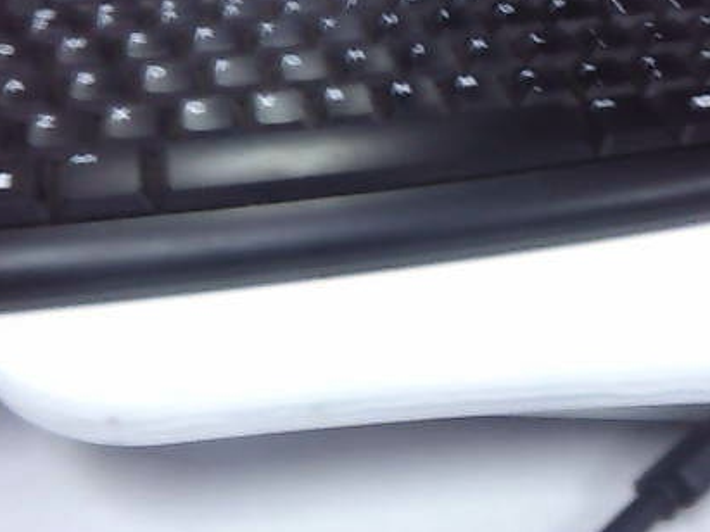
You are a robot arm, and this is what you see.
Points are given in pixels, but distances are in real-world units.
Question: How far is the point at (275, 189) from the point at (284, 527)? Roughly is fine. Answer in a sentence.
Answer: The point at (275, 189) and the point at (284, 527) sit about 9 cm from each other.

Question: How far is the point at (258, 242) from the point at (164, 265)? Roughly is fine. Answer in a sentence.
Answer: The point at (258, 242) and the point at (164, 265) sit about 2 cm from each other.

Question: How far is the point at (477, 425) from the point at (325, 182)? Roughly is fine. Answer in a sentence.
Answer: The point at (477, 425) and the point at (325, 182) sit about 8 cm from each other.

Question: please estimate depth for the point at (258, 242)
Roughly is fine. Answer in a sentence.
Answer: The depth of the point at (258, 242) is 19 cm.

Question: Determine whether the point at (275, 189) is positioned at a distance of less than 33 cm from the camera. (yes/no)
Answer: Yes

